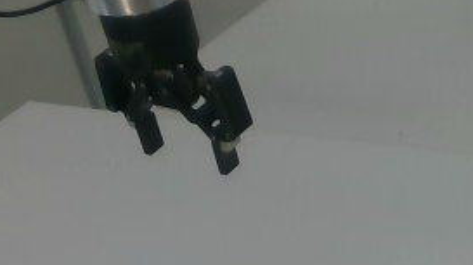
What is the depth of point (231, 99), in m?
0.891
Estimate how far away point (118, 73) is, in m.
0.943
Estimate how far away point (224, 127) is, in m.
0.897
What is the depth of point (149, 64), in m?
0.870
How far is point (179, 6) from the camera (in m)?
0.863
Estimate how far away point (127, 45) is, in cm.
86.2
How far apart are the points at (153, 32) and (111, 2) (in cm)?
4.1
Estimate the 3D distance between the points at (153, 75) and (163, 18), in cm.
7.2
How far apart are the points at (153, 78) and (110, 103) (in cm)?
7.7
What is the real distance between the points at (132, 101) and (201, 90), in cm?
6.6
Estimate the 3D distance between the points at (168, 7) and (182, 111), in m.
0.093
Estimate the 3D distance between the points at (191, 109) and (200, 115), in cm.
0.9
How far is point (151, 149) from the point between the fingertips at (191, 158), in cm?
4.4
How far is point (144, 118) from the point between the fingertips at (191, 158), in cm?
5.7
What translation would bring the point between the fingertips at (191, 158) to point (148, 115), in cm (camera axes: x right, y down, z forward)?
-4.1, -4.0, 0.4
